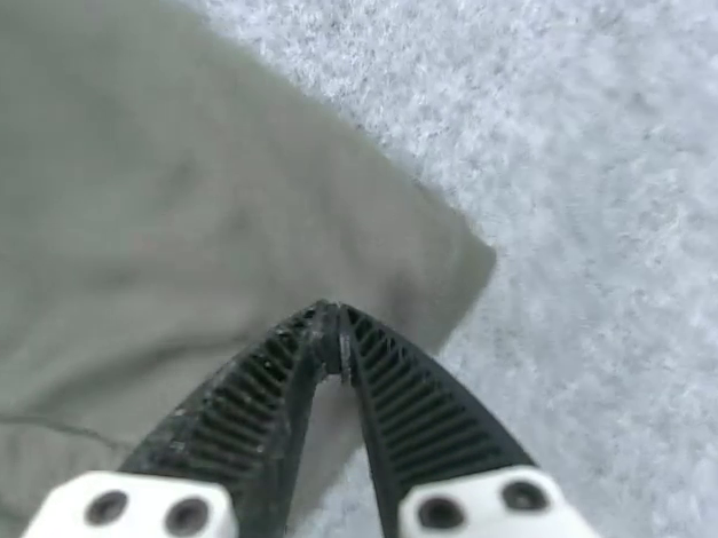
What's the distance to point (64,392) from the camera position, in cm? 16.4 centimeters.
What's the distance to point (307,37) from the camera position, in cm? 16.7 centimeters.
What's the distance to point (129,414) from the camera position, in cm? 16.8 centimeters.
What's the distance to point (585,153) from the camera position, in cm? 19.7 centimeters.
What's the distance to point (45,177) from the camera position, in cm? 15.5 centimeters.
